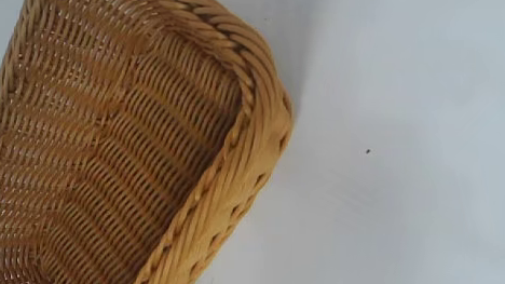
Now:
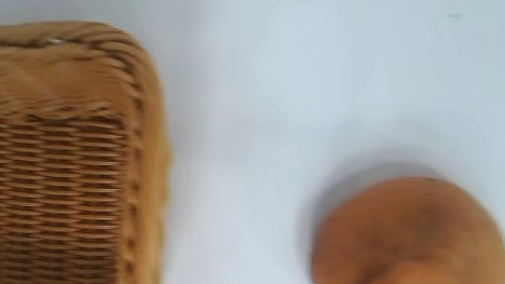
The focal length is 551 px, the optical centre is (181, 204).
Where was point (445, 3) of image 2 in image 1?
out of view
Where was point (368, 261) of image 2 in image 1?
out of view
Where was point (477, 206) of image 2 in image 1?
out of view
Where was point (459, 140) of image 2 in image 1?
out of view
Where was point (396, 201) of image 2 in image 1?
out of view
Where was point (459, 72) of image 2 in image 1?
out of view
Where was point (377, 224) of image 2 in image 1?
out of view
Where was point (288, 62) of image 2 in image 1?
out of view
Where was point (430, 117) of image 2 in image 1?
out of view
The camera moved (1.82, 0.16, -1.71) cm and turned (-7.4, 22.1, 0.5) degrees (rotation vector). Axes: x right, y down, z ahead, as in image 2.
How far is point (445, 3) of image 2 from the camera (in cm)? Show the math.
Same point in image 1: out of view, so can't triangulate
Depth by eye ≈ 26.8 cm
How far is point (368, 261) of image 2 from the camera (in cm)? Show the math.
Same point in image 1: out of view, so can't triangulate
Depth by eye ≈ 24.0 cm
